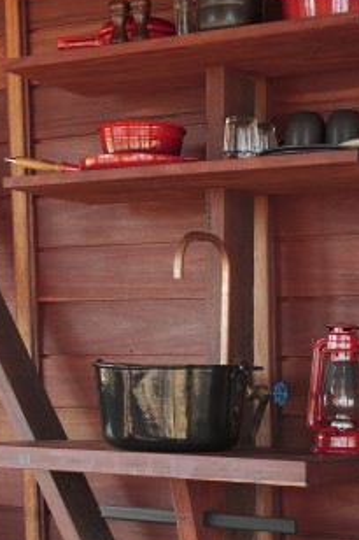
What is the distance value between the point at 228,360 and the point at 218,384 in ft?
0.74

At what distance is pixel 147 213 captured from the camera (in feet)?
11.8

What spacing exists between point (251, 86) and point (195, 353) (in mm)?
639

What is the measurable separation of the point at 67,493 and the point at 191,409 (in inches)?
22.3

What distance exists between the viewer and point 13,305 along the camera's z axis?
3827mm

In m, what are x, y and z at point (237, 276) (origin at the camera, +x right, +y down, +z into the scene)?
(0.13, 0.01, 3.25)

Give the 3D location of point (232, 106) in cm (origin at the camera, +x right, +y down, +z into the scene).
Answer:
(11, -35, 324)

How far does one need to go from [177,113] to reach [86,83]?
24 cm

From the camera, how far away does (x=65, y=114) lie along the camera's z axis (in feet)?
12.3

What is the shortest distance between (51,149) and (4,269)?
1.11ft

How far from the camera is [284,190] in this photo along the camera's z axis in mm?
3287

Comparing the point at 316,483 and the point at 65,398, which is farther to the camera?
the point at 65,398

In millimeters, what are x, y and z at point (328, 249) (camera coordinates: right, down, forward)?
(330, -44, 3336)

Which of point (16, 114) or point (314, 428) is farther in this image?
point (16, 114)

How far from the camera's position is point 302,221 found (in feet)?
11.1

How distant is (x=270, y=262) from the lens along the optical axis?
3.38 meters

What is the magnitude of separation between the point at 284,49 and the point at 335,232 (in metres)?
0.45

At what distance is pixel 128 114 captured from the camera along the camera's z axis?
3.63m

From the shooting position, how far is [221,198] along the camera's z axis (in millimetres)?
3224

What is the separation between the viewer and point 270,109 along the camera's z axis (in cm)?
339
